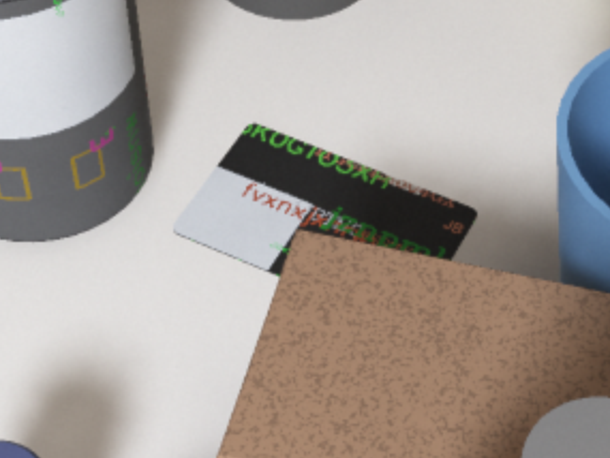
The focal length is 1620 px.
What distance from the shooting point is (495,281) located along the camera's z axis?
422mm

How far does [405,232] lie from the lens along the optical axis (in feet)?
1.724

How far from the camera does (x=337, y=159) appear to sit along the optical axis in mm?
546

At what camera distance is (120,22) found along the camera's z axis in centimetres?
47.8

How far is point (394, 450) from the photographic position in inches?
15.35
